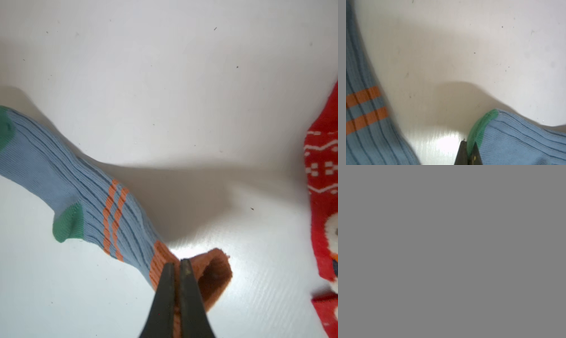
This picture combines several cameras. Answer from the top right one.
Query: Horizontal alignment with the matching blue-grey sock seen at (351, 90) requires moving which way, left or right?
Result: Left
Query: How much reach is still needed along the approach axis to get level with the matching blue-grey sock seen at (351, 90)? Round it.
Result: 2 centimeters
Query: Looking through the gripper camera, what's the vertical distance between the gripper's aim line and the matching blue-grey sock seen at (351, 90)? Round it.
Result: Up: 4 centimeters
